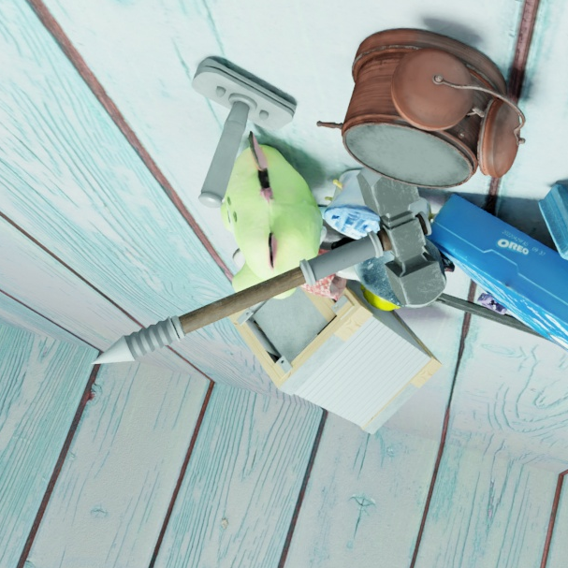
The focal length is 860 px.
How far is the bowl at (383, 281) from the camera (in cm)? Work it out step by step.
Opposite edges: (370, 293), (449, 262)
Physical span parallel to the image plane ≈ 9.6 cm
Span in the image = sqrt((449 - 370)^2 + (293 - 262)^2) = 85 px
Distance from the camera = focal length * physical span / span in the image = 860 * 9.6 / 85 = 97.1 cm
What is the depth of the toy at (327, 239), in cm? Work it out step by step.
Opposite edges: (237, 268), (346, 239)
Physical span parallel to the image plane ≈ 13.5 cm
Span in the image = sqrt((346 - 237)^2 + (268 - 239)^2) = 113 px
Distance from the camera = focal length * physical span / span in the image = 860 * 13.5 / 113 = 102.7 cm
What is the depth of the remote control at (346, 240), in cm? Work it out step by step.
Opposite edges: (323, 245), (455, 266)
Physical span parallel to the image plane ≈ 16.3 cm
Span in the image = sqrt((455 - 323)^2 + (266 - 245)^2) = 134 px
Distance from the camera = focal length * physical span / span in the image = 860 * 16.3 / 134 = 104.6 cm
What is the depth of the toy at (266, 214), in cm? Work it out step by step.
Opposite edges: (251, 138), (271, 278)
Physical span parallel to the image plane ≈ 14.7 cm
Span in the image = sqrt((271 - 251)^2 + (278 - 138)^2) = 141 px
Distance from the camera = focal length * physical span / span in the image = 860 * 14.7 / 141 = 89.7 cm
